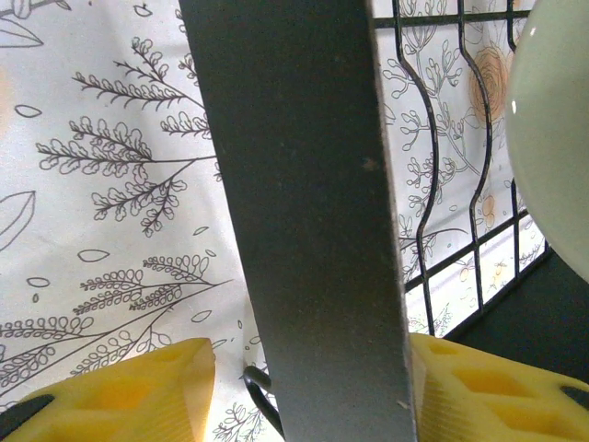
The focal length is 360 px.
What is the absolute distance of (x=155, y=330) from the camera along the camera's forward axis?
105 mm

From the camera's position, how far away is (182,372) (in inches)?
2.92

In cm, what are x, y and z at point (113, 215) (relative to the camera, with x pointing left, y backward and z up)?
(4.9, -9.5, 0.2)

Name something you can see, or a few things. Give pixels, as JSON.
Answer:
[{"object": "rack bar", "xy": [305, 212]}]

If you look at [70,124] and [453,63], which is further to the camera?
[453,63]

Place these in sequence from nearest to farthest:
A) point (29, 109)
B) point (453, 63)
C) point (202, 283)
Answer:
point (29, 109) < point (202, 283) < point (453, 63)

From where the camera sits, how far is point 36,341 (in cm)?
8.8

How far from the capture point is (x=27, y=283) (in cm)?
8.6

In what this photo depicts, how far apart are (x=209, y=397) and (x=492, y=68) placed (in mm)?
204

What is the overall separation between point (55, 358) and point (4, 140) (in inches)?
2.16

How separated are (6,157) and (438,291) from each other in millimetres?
184

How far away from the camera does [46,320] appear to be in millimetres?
89

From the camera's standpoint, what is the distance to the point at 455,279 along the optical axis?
196 mm

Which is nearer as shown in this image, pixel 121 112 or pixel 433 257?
pixel 121 112

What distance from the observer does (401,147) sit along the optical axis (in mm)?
157

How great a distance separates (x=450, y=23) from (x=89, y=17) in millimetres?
150

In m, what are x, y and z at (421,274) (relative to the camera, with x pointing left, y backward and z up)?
(-0.061, -0.177, -0.026)

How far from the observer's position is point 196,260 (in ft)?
0.359
